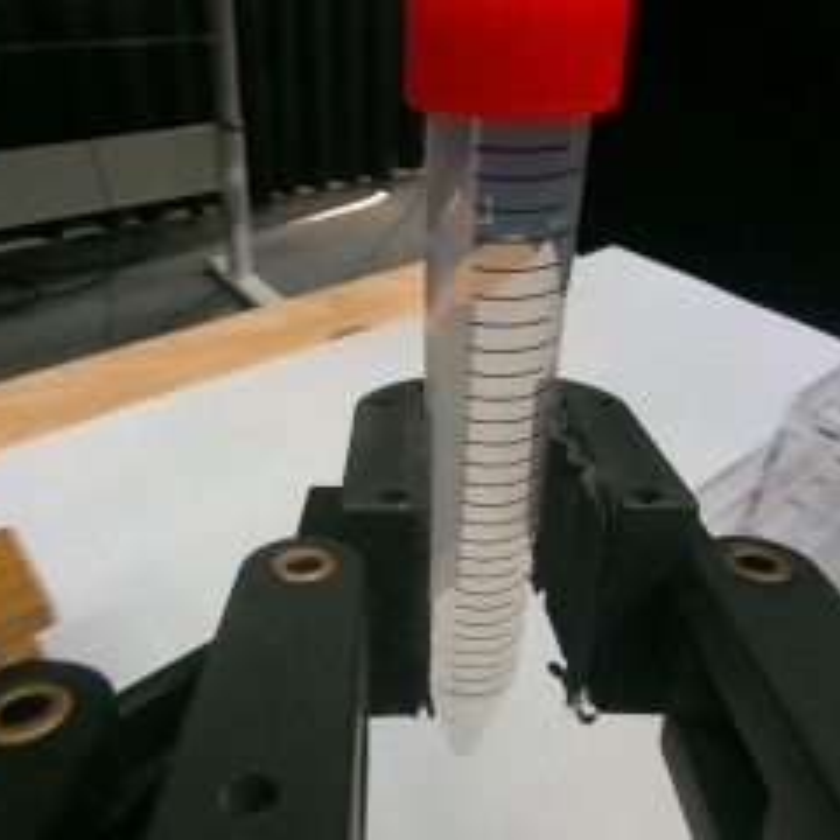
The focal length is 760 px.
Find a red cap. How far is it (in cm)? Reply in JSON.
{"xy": [519, 61], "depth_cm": 6.2}
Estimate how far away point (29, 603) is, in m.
0.188
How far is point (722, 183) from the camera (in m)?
1.090
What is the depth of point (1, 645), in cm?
18.4
